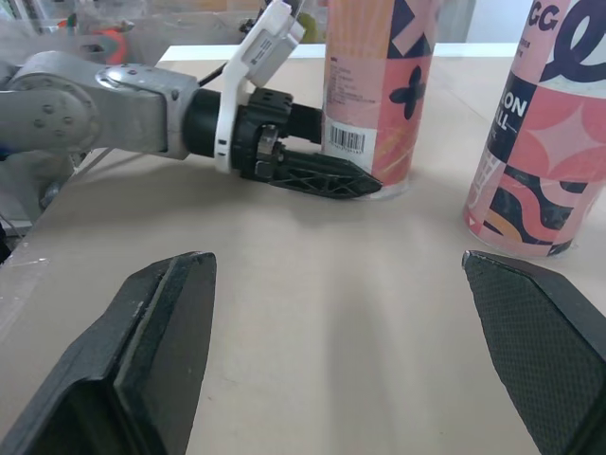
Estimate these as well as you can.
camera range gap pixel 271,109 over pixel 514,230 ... 1.5 in
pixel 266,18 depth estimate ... 9.0 in
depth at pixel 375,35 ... 8.2 in
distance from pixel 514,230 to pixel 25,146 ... 12.7 in
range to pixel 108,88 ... 9.6 in
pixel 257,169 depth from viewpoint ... 10.3 in
